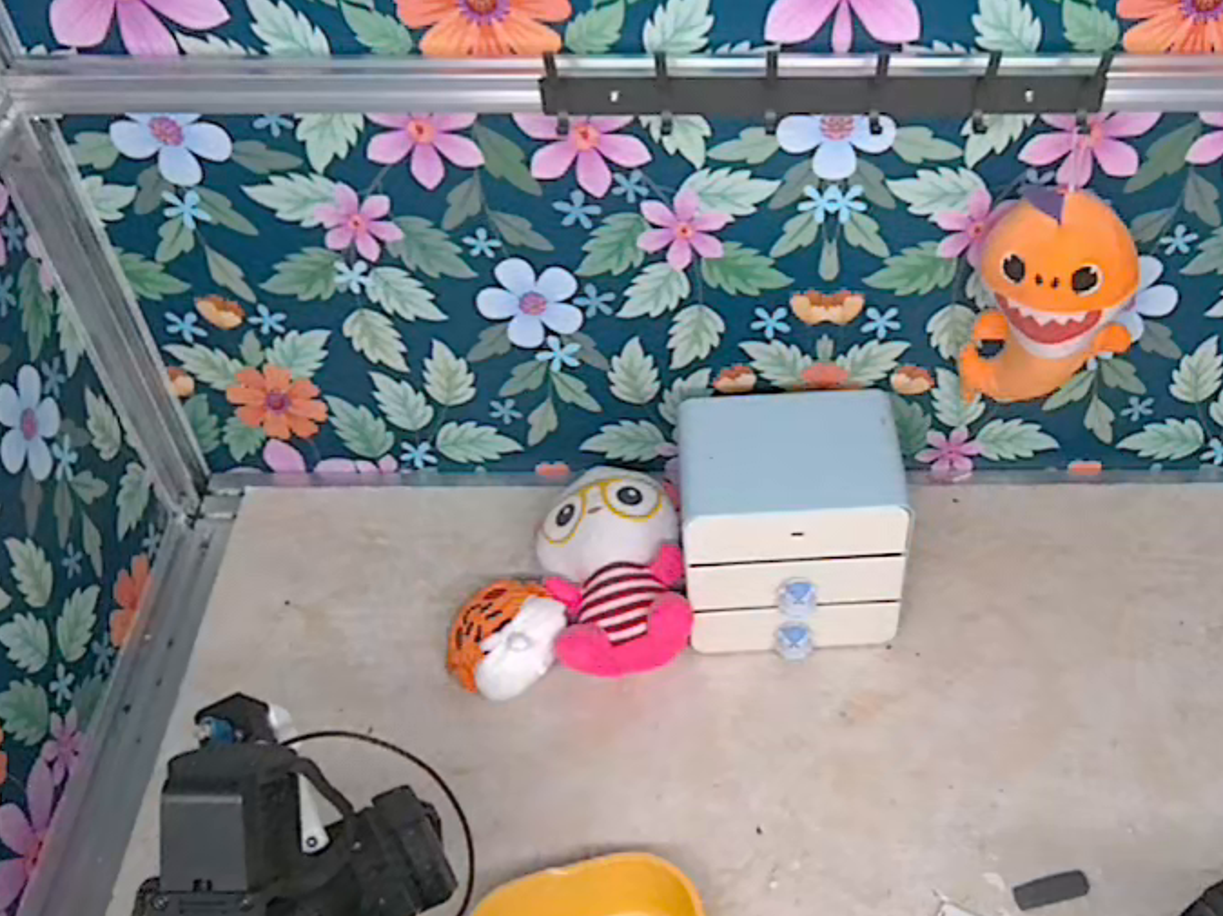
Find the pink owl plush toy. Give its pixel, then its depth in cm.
(614, 546), 108.5 cm
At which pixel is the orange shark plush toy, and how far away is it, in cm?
(1060, 265), 98.2 cm
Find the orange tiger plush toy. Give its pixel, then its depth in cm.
(505, 637), 103.5 cm
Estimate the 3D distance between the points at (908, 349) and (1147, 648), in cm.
33.0
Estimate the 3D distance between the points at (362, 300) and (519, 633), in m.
0.32
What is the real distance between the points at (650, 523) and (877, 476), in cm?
19.8
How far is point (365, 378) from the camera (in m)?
1.18
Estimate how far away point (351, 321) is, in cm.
113.8
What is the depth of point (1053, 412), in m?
1.21
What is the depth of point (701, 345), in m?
1.16
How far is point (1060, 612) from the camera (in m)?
1.14
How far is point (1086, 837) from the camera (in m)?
1.00
